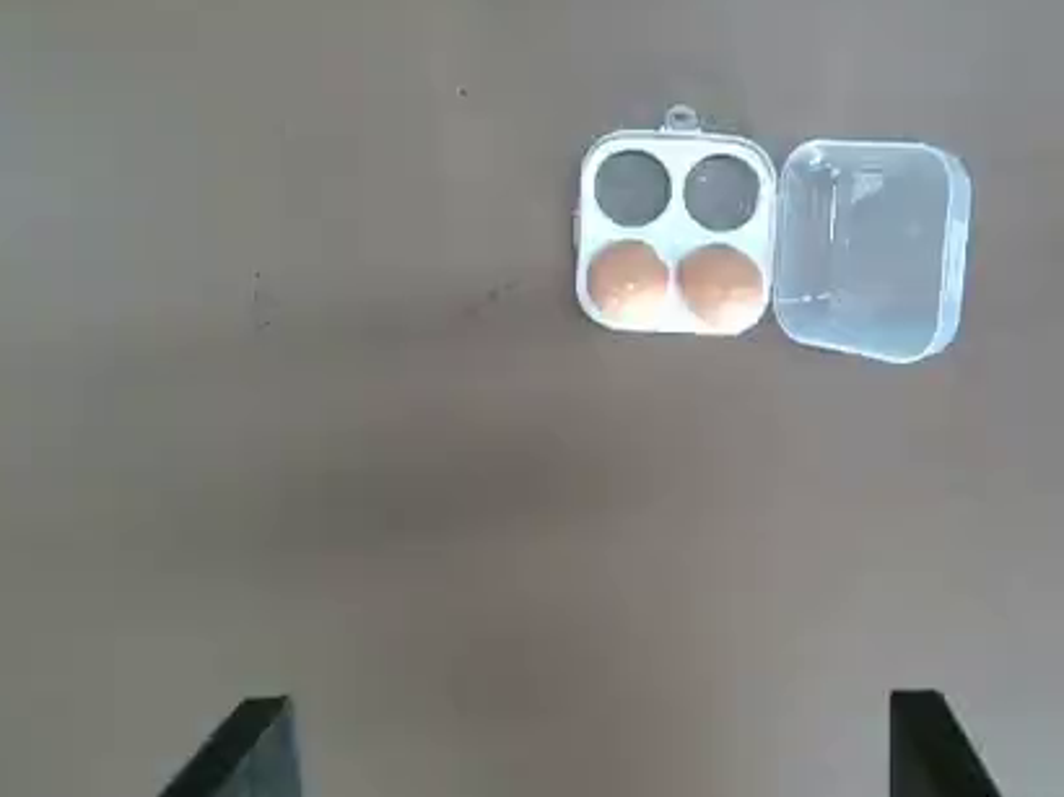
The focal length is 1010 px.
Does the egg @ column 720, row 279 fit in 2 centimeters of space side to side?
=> Nope.
